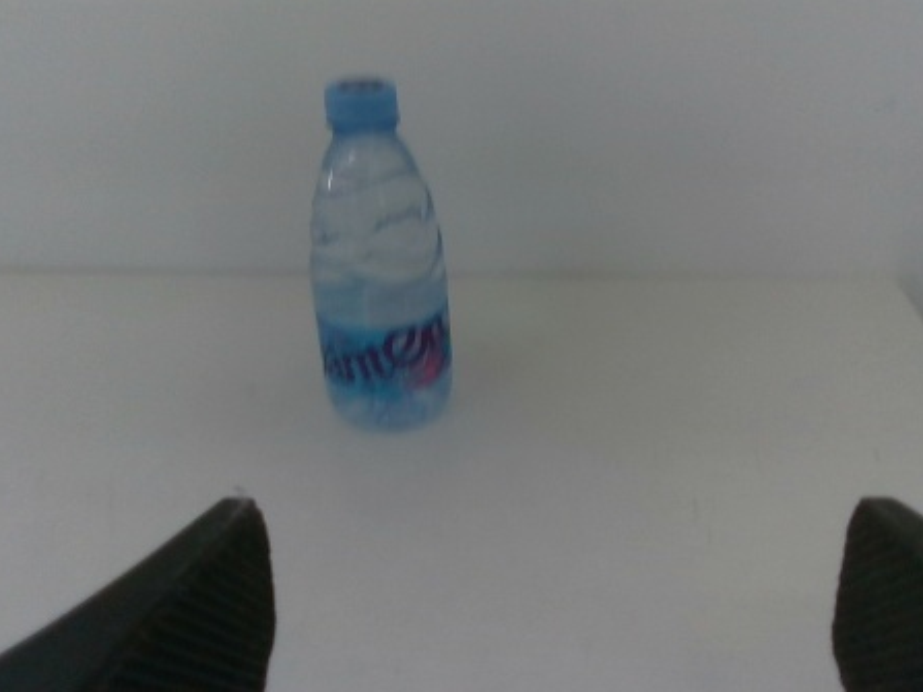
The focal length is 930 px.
L/R of the bottle w.r.t. gripper	Left.
the bottle distance along gripper axis	12.2 in.
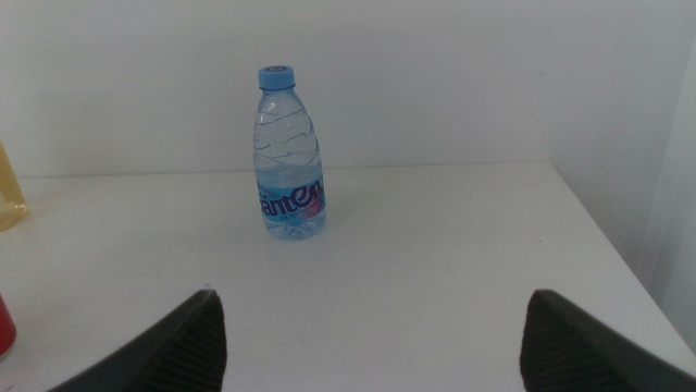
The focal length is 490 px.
L/R of the red can w.r.t. gripper	Left.
the red can distance along gripper axis	8.1 in.
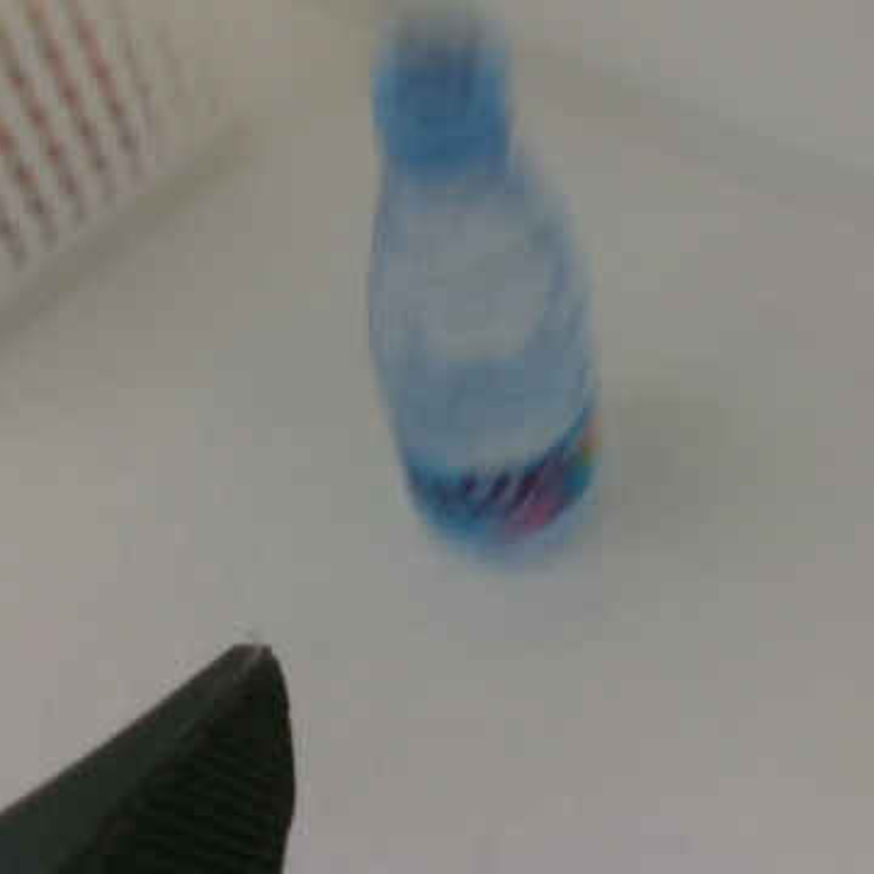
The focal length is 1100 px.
L/R of the bottle w.r.t. gripper	Left.
the bottle distance along gripper axis	8.1 in.
